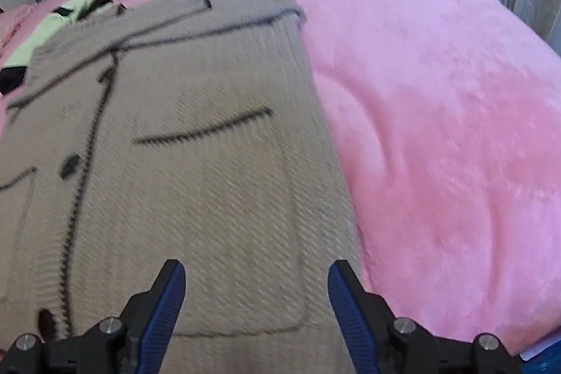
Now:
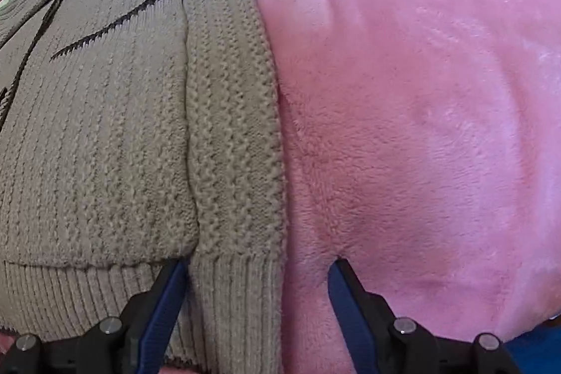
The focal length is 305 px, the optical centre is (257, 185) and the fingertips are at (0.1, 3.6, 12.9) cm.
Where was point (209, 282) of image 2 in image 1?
[315, 343]
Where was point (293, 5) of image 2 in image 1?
[359, 147]
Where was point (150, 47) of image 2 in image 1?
[256, 170]
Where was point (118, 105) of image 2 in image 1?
[239, 218]
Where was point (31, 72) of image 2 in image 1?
[109, 146]
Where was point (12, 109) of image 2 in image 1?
[94, 182]
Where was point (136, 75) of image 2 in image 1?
[248, 193]
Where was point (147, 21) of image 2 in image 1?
[245, 140]
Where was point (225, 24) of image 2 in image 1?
[316, 164]
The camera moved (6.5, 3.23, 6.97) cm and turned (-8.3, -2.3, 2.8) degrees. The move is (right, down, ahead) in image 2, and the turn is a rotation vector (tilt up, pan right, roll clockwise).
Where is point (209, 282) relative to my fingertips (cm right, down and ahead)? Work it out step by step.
Same point in image 1: (315, 343)
Lens distortion: too large to triangulate
Depth by eye ≈ 10.7 cm
Right of the camera = (x - centre x) * depth / focal length = (209 - 257) * 10.7 / 305 = -1.7 cm
Down from the camera = (y - centre y) * depth / focal length = (282 - 185) * 10.7 / 305 = 3.4 cm
Offset = (right, down, depth) - fingertips = (-1.7, 3.4, 10.7) - (0.1, 3.6, 12.9) = (-1.8, -0.2, -2.2) cm
Would the fingertips close on that exact spot? yes
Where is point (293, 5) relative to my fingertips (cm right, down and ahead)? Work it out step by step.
Same point in image 1: (359, 147)
Lens distortion: too large to triangulate
Depth by eye ≈ 14.1 cm
Right of the camera ≈ 1.9 cm
Down from the camera ≈ -9.6 cm
Offset = (right, down, depth) - fingertips = (1.9, -9.6, 14.1) - (0.1, 3.6, 12.9) = (1.8, -13.2, 1.2) cm
Would the fingertips close on that exact spot? no
